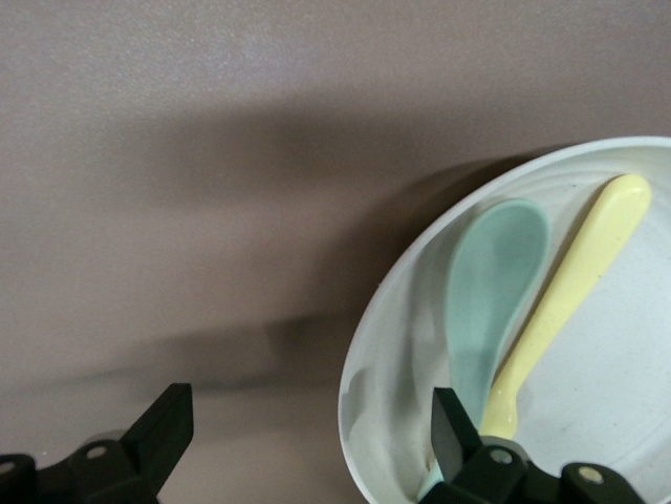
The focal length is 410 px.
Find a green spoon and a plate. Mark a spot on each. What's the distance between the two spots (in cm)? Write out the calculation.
Green spoon: at (499, 254), depth ≈ 15.3 cm
Plate: at (594, 399), depth ≈ 20.2 cm
Difference across the image ≈ 9.9 cm
Depth difference = 20.2 − 15.3 = 4.9 cm
Distance = √(difference across the image² + depth difference²) = √(9.9² + 4.9²) = 11.0 cm
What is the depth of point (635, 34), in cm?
14.7
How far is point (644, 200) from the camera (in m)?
0.157
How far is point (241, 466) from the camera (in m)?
0.190
